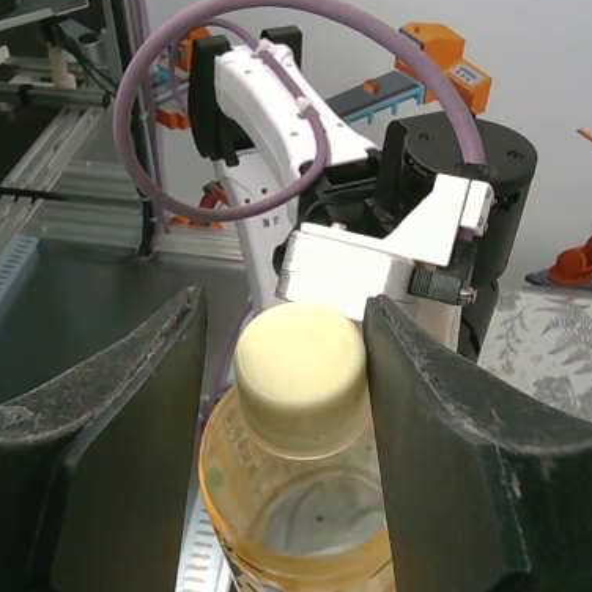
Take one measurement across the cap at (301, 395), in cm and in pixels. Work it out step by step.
True span ≈ 3.3 cm
Edge pixels: (297, 304), (304, 456)
Span in the image = sqrt((304 - 297)^2 + (456 - 304)^2) = 152 px
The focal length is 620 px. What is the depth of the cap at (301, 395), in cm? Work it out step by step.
Depth = focal length * true span / span in the image = 620 * 3.3 / 152 = 13.5 cm
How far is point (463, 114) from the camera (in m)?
0.21
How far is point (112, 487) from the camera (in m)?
0.07
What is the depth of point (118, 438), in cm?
7.4
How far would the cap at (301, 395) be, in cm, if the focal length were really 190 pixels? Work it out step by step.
Depth = focal length * true span / span in the image = 190 * 3.3 / 152 = 4.1 cm
